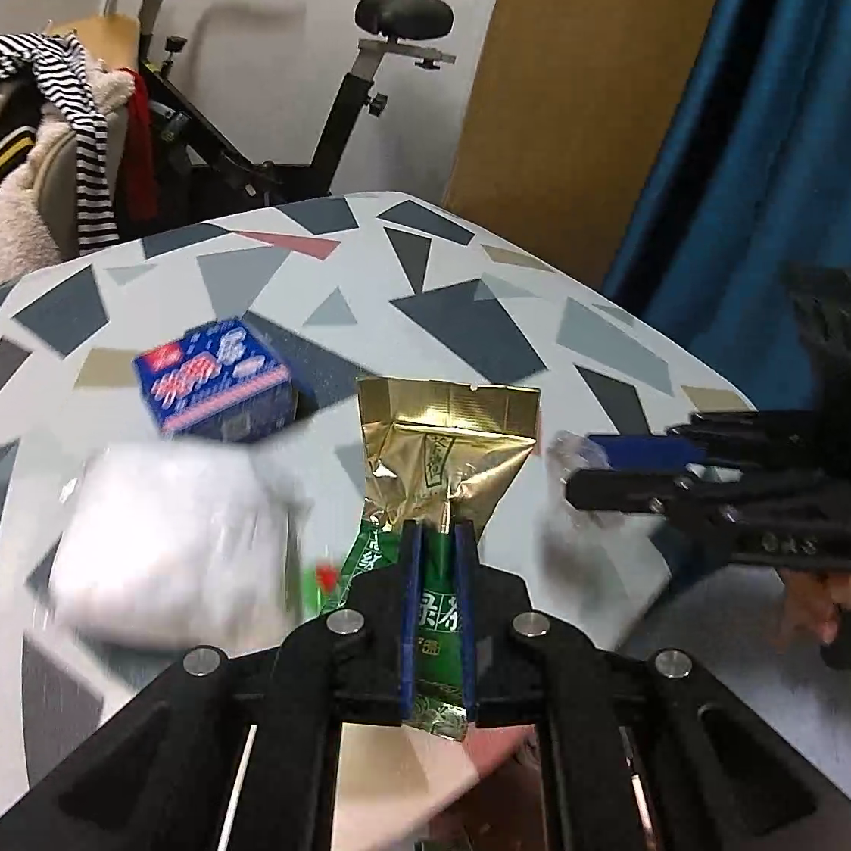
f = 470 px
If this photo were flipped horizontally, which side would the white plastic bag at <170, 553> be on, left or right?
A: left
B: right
B

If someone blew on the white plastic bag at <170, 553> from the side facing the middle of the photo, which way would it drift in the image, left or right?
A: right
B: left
B

